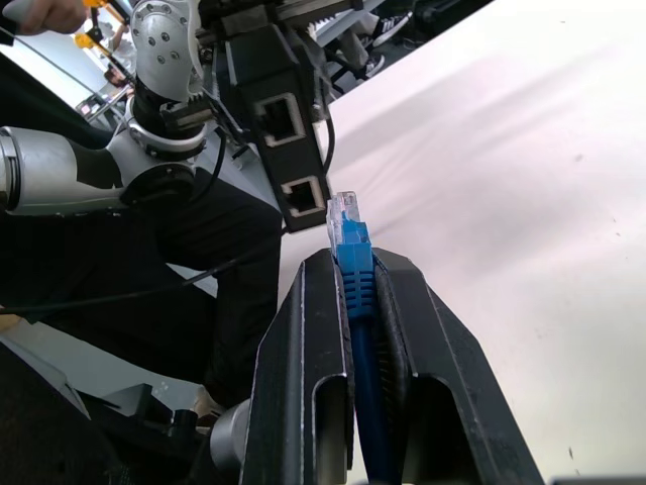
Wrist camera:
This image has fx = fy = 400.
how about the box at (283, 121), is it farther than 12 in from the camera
No
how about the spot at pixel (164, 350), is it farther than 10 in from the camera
Yes
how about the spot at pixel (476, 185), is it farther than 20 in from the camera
No
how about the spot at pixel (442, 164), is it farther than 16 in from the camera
No
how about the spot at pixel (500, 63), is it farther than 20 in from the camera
No
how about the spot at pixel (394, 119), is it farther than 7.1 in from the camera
Yes
